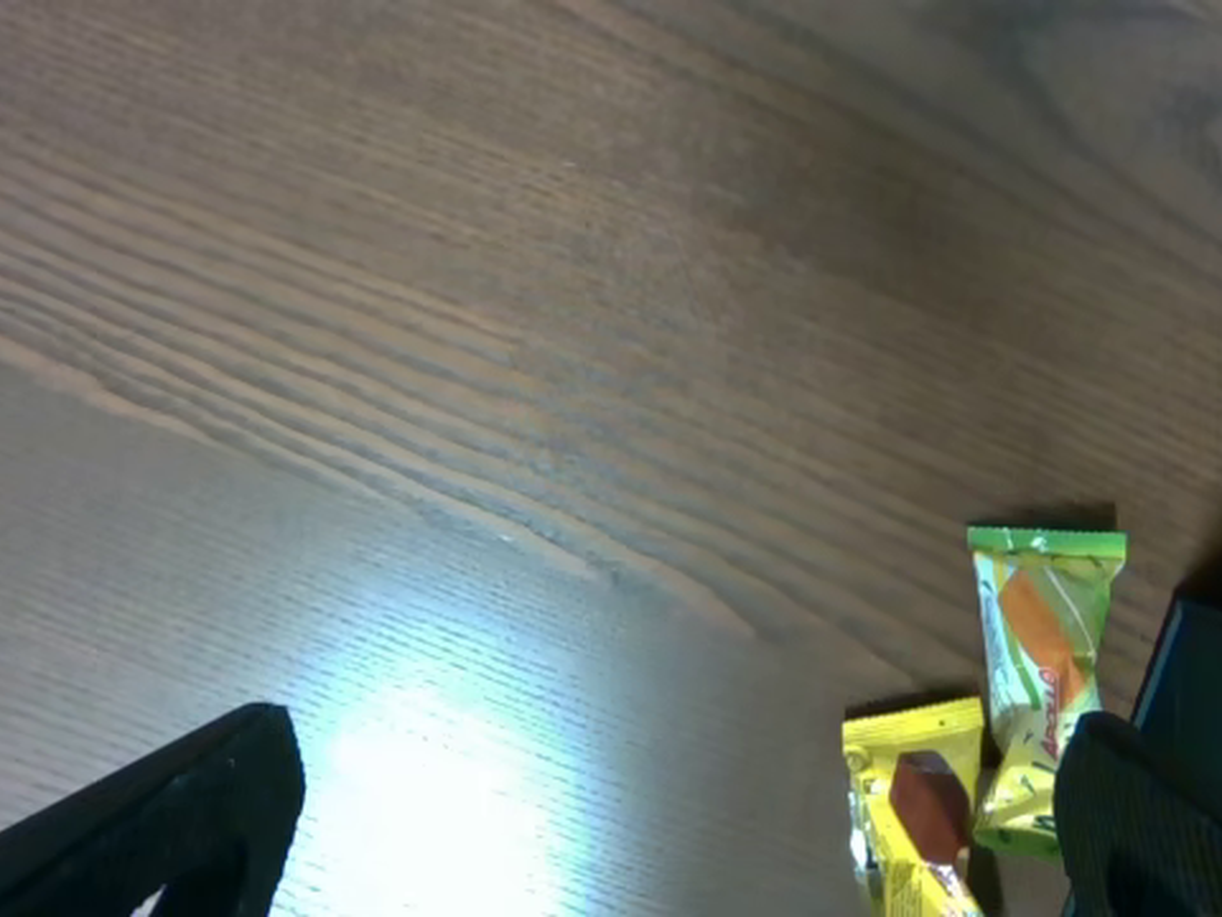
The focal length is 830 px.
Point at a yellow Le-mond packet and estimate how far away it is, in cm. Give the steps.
Position in the image: (912, 750)
Edges: (851, 807), (971, 807)
Size in pixels = 971 - 851 = 120 px
Physical size ≈ 4.3 cm
Depth = focal length * physical size / size in pixels = 830 * 4.3 / 120 = 29.7 cm
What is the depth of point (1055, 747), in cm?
29.8
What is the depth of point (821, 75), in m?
0.315
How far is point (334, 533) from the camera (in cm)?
31.3
